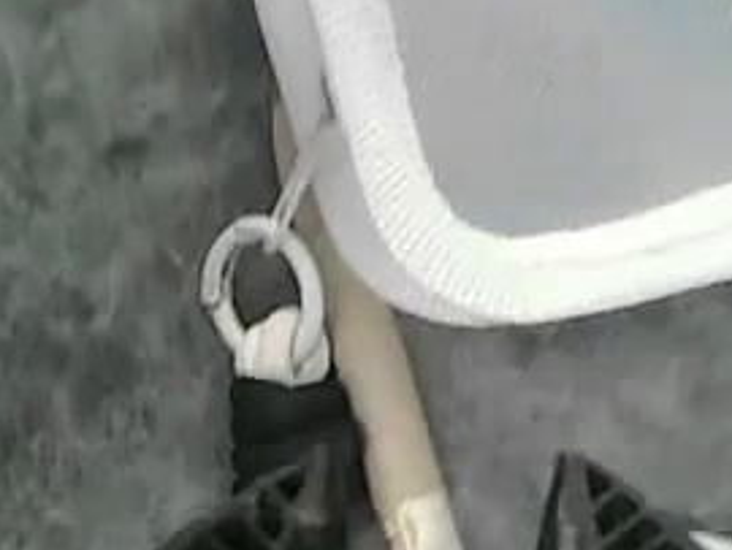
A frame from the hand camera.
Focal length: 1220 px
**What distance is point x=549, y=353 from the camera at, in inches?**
8 inches.

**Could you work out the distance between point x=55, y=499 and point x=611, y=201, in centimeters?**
10 centimeters.

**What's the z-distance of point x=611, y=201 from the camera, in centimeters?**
20 centimeters.

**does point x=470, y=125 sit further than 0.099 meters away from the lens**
Yes.

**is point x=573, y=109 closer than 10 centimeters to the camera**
No.

